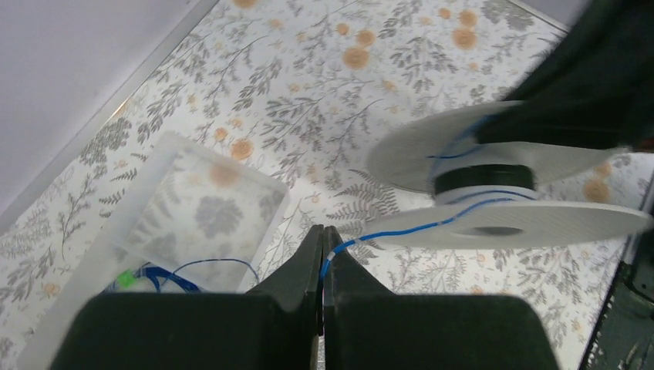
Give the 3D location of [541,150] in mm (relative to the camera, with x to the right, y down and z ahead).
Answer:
(156, -28, 241)

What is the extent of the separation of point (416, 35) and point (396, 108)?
0.445 feet

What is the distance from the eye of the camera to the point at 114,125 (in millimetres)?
460

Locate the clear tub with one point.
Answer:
(193,208)

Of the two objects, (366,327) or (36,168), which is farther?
(36,168)

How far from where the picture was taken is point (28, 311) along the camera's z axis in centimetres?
39.6

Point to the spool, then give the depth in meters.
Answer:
[540, 223], 0.225 meters

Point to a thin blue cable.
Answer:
[401,232]

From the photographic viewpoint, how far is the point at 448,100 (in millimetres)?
501

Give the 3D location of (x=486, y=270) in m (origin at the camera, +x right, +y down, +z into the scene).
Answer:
(0.211, 0.110, 0.441)

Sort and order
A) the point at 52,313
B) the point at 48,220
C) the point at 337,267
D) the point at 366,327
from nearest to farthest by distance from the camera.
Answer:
1. the point at 366,327
2. the point at 337,267
3. the point at 52,313
4. the point at 48,220

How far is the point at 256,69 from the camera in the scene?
494mm

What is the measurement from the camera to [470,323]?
0.03 meters

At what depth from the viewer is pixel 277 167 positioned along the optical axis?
18.07 inches

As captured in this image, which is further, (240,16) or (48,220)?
(240,16)

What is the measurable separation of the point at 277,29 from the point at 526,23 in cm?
41.2

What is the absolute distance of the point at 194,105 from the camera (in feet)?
1.56

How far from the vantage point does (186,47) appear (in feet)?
1.63

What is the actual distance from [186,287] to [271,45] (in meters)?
0.37

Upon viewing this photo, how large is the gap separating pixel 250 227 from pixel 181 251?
91 millimetres
